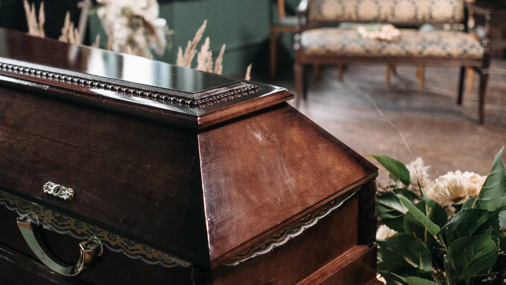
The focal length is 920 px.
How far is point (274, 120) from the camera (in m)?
1.71
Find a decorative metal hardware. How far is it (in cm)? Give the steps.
Pixel: (48, 259)
Edge pixels: (17, 225), (92, 262)
Apparent span = sqrt((92 - 17)^2 + (262 - 225)^2) = 84 px
Physical span: about 15.4 cm
Distance from the camera = focal length * physical span / apparent span = 920 * 15.4 / 84 = 168.7 cm
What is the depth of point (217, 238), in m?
1.48
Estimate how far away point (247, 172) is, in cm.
159.1
